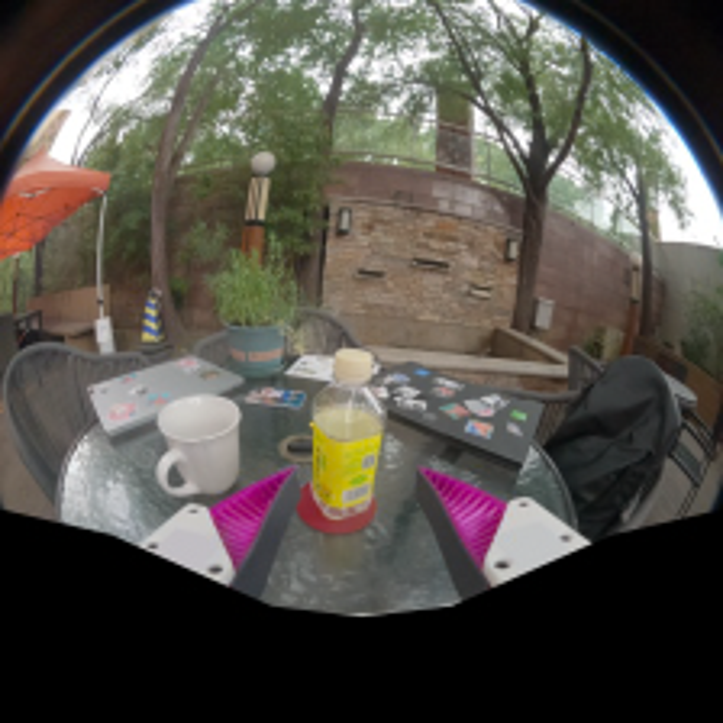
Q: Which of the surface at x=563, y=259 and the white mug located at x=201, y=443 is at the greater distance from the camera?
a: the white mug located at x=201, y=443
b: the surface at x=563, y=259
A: b
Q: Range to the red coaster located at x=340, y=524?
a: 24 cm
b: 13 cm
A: a
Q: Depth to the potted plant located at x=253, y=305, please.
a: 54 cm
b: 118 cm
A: a
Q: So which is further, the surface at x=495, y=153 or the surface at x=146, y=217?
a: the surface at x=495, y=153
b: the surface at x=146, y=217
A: a
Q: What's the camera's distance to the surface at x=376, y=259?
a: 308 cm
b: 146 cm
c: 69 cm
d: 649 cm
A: a
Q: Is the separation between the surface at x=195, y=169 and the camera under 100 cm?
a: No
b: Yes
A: a
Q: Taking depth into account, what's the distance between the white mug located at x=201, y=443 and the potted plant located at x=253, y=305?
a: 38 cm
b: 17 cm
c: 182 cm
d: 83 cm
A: a
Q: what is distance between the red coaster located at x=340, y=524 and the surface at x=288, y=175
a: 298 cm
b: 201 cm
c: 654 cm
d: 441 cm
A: a
